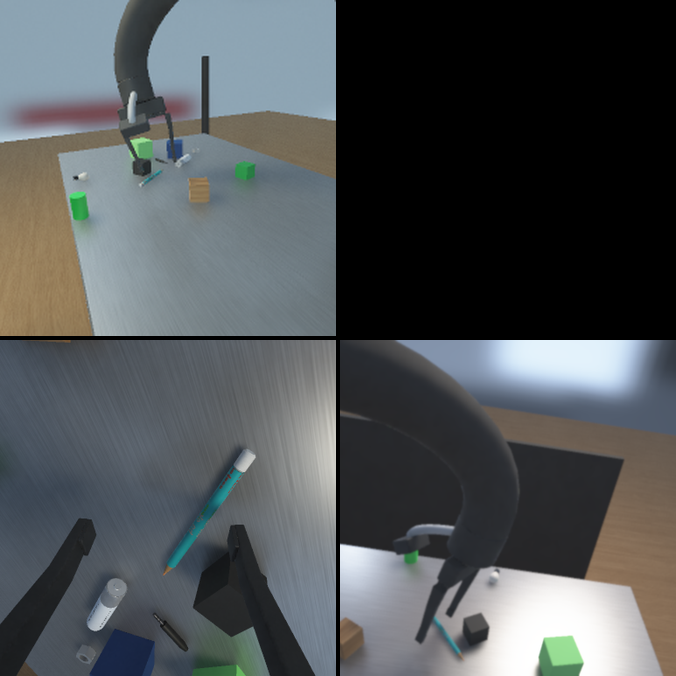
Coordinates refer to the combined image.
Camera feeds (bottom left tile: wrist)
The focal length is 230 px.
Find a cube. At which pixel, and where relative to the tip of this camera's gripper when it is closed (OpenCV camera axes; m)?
(223,597), offset (0.036, 0.041, 0.008)

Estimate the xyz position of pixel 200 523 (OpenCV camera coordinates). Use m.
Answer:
(0.021, 0.010, 0.144)

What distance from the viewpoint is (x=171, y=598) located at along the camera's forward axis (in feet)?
0.645

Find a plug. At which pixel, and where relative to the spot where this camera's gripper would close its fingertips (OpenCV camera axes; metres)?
(171, 633), offset (0.007, 0.104, 0.085)

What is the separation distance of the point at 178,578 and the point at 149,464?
0.311 feet

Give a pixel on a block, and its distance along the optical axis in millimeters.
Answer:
[125,656], 221 millimeters

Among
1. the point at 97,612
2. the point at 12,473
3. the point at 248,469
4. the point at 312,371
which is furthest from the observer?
the point at 97,612

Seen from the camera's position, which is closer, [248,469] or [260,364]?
[260,364]

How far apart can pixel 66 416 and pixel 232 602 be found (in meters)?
0.154

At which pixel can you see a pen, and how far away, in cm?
[211,506], 13.7 cm

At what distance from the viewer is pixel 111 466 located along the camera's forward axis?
154 mm

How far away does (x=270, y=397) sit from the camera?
108 mm

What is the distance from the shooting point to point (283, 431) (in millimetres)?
113

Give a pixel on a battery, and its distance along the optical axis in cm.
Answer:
(107, 604), 19.7 cm

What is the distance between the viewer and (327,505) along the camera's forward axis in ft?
0.402

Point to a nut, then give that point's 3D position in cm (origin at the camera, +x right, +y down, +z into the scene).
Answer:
(87,652), at (-9.5, 17.1, 27.4)

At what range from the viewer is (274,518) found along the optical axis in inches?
5.33

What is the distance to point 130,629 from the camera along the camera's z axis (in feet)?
0.778

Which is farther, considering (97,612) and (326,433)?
(97,612)

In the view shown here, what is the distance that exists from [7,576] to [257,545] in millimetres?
269

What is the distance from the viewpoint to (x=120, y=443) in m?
0.145

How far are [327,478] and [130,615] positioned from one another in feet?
0.670

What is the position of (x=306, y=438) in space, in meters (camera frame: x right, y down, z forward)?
(0.070, -0.035, 0.111)
